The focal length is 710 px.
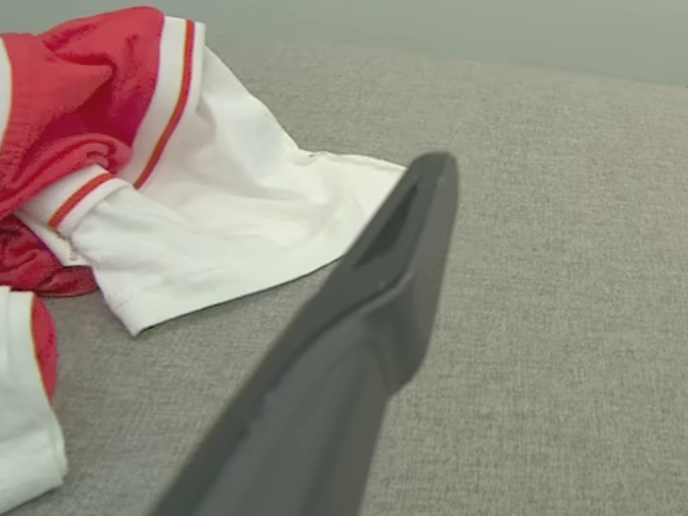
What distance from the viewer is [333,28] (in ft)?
2.604

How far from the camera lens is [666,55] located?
0.719 m

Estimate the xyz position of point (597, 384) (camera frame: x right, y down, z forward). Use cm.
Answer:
(8.8, 4.7, 24.9)

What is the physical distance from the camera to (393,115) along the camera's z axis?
39.4cm

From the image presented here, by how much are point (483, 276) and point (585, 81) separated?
0.222 m

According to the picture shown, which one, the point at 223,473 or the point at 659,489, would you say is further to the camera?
the point at 659,489

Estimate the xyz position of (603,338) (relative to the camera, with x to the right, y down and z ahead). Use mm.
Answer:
(96, 33, 262)

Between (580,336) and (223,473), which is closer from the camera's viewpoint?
(223,473)

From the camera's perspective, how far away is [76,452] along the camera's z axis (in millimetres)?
250

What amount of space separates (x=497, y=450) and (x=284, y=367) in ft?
0.578

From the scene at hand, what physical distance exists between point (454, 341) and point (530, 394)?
0.035m

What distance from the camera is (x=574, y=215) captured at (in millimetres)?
319

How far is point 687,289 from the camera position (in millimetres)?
278

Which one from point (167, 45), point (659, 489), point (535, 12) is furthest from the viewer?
point (535, 12)

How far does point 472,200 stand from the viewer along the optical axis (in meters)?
0.329

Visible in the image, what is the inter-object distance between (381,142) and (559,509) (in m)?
0.209

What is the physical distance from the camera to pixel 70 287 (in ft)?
0.972

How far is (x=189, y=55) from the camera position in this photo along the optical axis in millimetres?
317

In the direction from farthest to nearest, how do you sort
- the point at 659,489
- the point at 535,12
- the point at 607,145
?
the point at 535,12
the point at 607,145
the point at 659,489

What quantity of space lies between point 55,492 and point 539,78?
33.8 cm

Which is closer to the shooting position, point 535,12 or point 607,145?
point 607,145

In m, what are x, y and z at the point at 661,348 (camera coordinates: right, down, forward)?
(0.118, 0.037, 0.257)

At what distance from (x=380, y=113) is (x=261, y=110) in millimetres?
80
